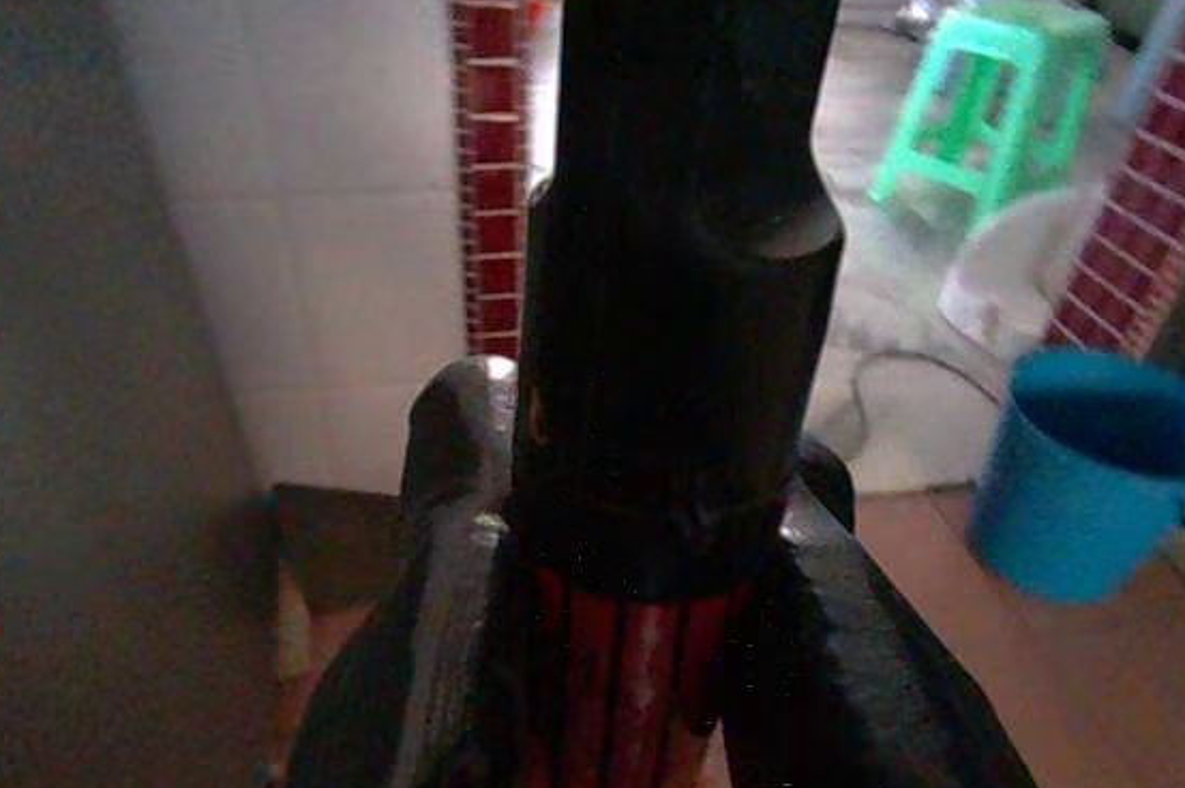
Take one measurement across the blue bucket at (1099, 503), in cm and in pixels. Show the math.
Actual size ≈ 30.5 cm
Opposite edges: (1070, 604), (1141, 363)
Size in pixels = √((1141 − 1070)² + (604 − 363)²) = 251 px
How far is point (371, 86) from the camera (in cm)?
77.9
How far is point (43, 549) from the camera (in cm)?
46.3
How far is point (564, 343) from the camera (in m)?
0.063
